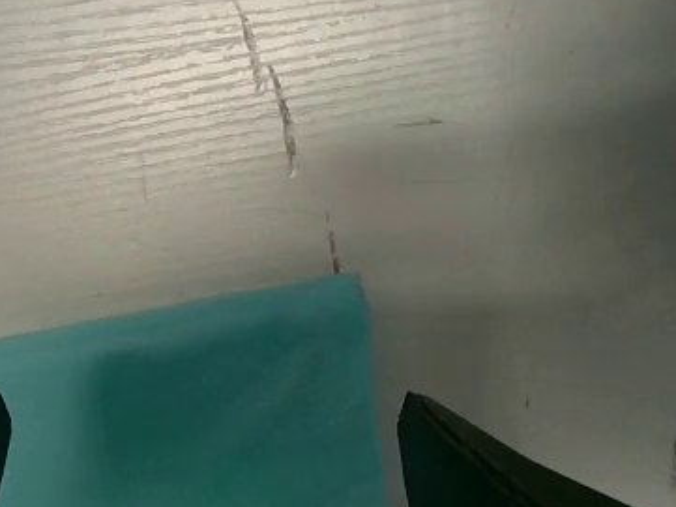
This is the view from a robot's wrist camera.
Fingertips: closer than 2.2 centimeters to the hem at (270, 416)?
Nope.
